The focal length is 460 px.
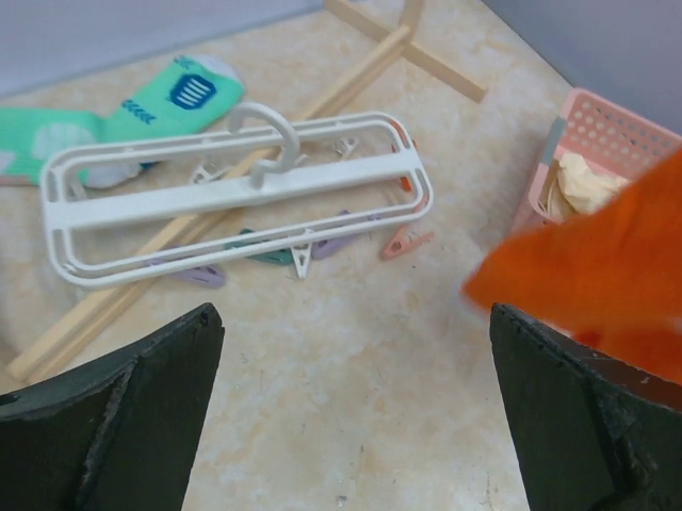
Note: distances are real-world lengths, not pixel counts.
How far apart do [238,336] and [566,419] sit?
36.5 cm

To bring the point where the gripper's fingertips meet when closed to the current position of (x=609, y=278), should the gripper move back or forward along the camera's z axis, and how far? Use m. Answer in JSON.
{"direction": "forward", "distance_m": 0.045}

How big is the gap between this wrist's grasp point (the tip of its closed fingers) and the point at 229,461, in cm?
29.1

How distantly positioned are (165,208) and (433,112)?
36.4 cm

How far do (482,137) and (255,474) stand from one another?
18.56 inches

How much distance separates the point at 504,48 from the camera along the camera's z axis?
0.69m

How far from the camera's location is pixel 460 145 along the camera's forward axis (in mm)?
582

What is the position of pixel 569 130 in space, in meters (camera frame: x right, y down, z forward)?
(0.294, -0.161, 0.580)

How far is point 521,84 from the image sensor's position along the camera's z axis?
0.66 m

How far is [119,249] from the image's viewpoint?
0.45 m

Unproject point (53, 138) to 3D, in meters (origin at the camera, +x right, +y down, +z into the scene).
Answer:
(-0.288, -0.117, 0.467)

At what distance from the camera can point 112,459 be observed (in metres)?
0.08

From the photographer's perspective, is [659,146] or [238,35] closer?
[659,146]

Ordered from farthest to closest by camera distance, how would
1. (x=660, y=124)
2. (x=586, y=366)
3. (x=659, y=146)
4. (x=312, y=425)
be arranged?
(x=660, y=124), (x=659, y=146), (x=312, y=425), (x=586, y=366)

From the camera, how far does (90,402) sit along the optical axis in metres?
0.08

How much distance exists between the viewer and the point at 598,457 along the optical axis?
8.1 cm

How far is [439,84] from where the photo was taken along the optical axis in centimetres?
62.9

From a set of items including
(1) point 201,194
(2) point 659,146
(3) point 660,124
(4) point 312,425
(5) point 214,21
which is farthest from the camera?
(3) point 660,124

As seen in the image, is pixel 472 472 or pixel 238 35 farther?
pixel 238 35

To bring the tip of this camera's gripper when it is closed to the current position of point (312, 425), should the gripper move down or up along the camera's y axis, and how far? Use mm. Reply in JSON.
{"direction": "down", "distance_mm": 129}

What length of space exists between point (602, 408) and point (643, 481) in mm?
14

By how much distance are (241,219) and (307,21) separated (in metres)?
0.34

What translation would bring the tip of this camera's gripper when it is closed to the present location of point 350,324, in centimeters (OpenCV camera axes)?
(0.5, 4.8, 30.0)

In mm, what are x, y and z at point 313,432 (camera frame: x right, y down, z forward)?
(-23, 154, 399)

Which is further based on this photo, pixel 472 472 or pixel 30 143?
pixel 30 143

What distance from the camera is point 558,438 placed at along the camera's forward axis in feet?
0.32

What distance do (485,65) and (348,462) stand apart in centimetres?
56.8
